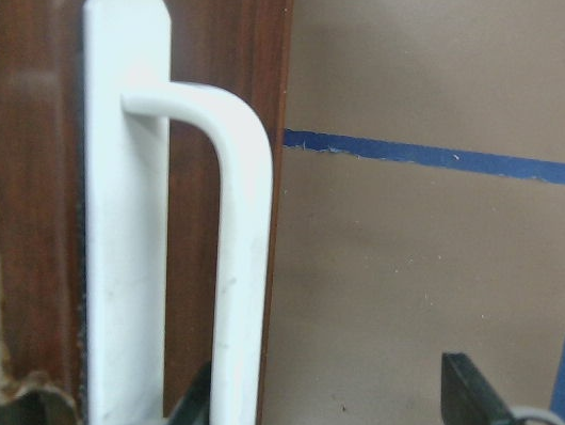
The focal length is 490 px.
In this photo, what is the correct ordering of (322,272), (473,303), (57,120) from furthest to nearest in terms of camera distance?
1. (322,272)
2. (473,303)
3. (57,120)

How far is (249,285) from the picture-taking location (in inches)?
4.44

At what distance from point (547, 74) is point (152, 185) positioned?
0.608 feet

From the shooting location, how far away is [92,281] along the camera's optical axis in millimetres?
119

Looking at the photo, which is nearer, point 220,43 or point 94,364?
point 94,364

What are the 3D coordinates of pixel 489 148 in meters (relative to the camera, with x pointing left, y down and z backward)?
(-0.100, -0.030, -0.232)

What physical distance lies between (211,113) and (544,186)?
0.602ft

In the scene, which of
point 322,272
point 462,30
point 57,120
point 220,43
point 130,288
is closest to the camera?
point 57,120

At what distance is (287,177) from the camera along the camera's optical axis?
0.272 meters

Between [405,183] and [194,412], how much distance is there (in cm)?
16.8

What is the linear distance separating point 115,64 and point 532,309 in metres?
0.222

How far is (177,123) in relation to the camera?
0.471ft

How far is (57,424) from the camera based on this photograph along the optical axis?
0.118 meters

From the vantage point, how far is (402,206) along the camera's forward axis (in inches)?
9.96

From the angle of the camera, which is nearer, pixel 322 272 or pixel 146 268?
pixel 146 268

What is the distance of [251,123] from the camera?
11.4 cm

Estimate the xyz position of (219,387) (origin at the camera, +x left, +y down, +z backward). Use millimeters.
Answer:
(15, 41, -117)

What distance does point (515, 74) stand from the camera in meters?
0.222

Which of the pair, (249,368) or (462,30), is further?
(462,30)

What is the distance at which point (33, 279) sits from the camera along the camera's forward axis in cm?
10.6

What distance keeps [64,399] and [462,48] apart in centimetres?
21.2

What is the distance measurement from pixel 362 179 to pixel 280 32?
8.5 centimetres

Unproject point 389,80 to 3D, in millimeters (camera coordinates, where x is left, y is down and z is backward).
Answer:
(-53, -66, -242)
